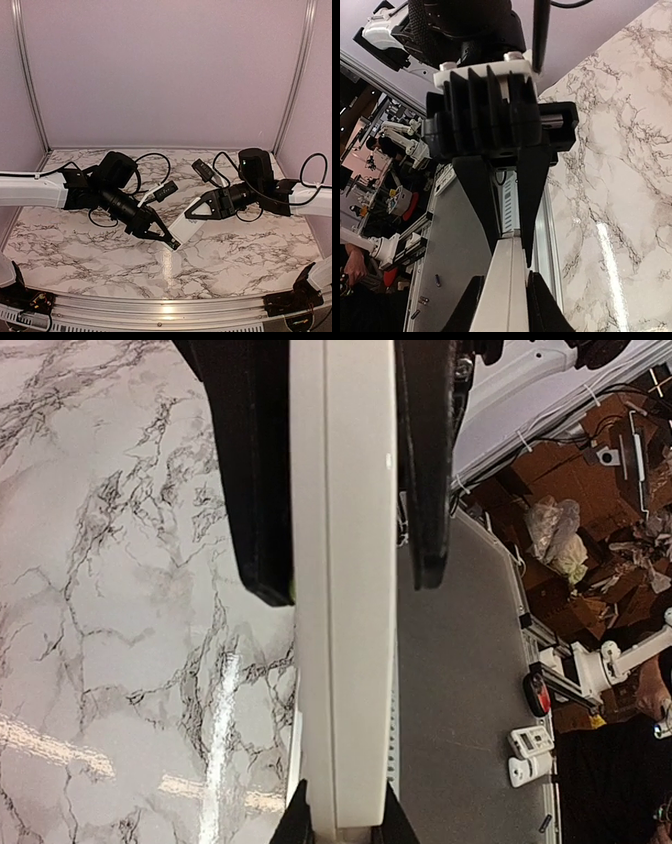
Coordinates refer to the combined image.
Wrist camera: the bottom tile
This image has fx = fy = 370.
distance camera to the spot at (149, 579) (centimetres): 27.0
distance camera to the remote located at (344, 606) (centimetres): 5.3
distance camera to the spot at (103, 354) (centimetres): 32.4
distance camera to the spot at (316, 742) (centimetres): 6.0
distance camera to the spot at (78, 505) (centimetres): 25.1
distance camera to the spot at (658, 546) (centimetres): 230.8
